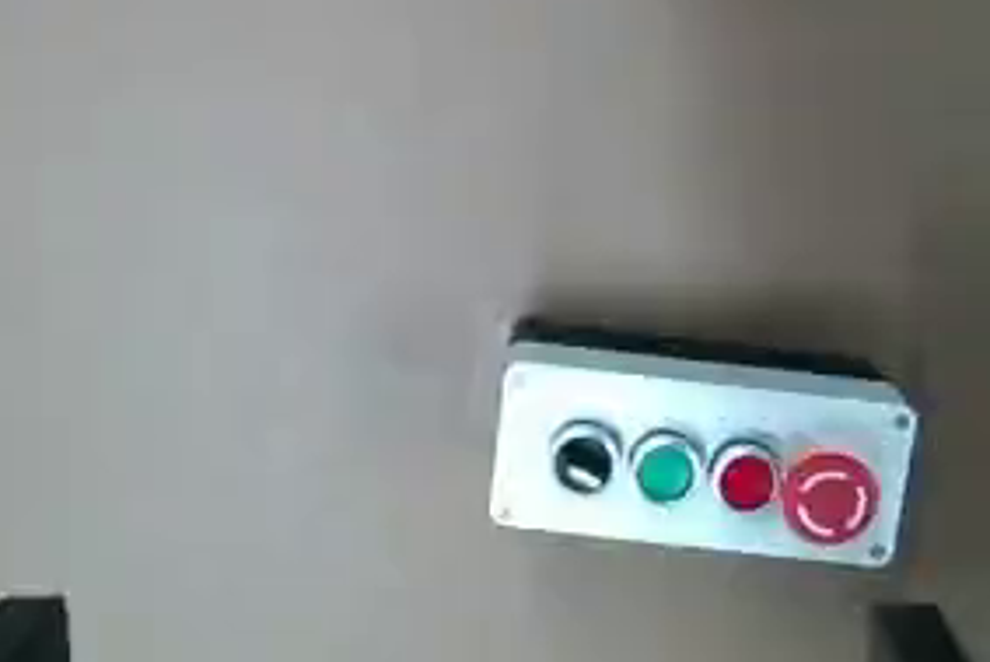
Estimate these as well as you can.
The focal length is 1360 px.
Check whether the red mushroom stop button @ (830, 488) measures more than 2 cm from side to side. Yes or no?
yes
